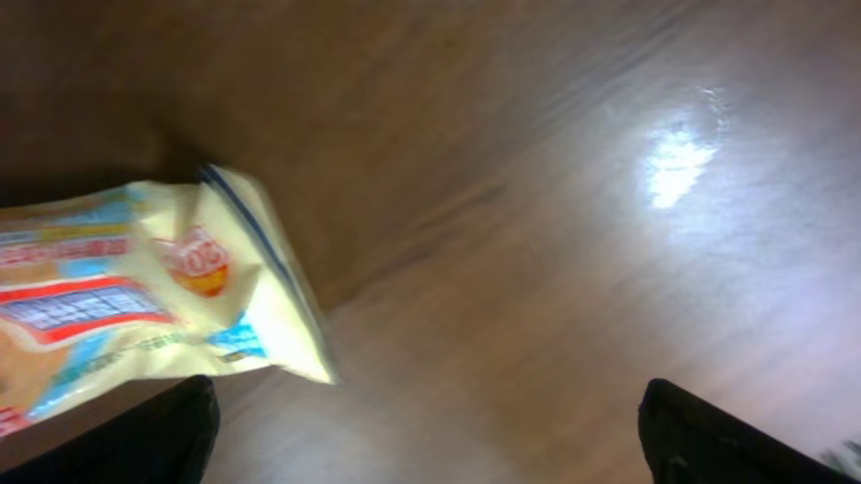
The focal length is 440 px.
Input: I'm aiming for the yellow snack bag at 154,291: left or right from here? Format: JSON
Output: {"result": "left"}
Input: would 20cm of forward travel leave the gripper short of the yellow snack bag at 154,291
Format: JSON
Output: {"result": false}
